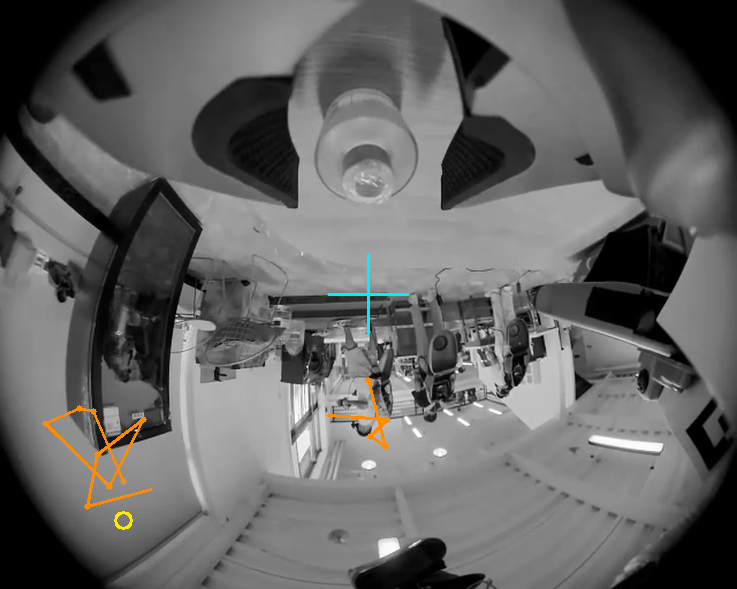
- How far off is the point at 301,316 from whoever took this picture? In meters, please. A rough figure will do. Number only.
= 2.1
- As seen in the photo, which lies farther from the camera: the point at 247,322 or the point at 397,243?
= point at 247,322
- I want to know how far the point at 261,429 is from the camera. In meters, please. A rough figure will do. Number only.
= 1.9
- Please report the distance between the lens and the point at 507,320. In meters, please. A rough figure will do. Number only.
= 1.9
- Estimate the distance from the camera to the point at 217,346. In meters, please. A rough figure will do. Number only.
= 0.9
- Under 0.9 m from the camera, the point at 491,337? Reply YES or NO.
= NO
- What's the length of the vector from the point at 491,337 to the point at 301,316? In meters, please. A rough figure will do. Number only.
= 2.6
